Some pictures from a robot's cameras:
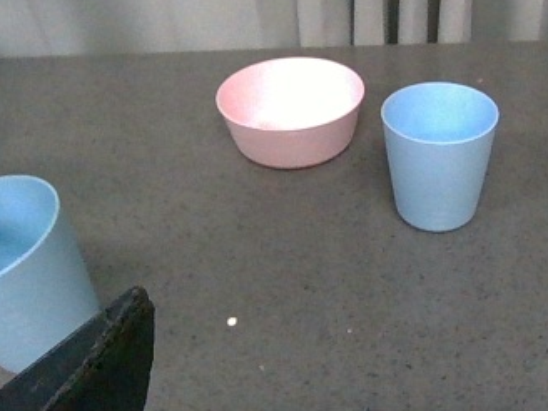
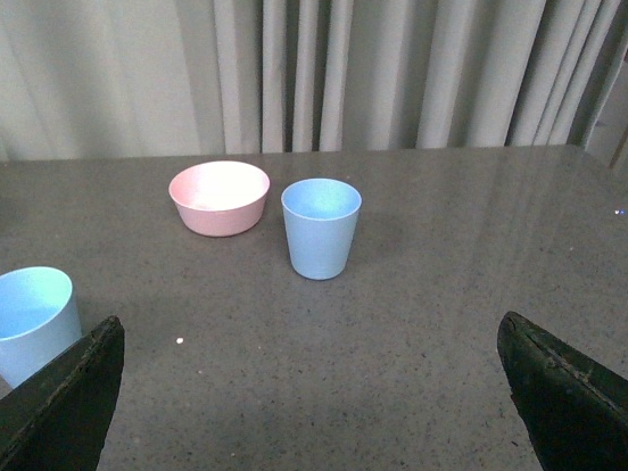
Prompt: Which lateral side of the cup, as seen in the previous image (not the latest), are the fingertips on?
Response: left

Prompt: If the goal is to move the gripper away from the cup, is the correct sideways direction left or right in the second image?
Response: right

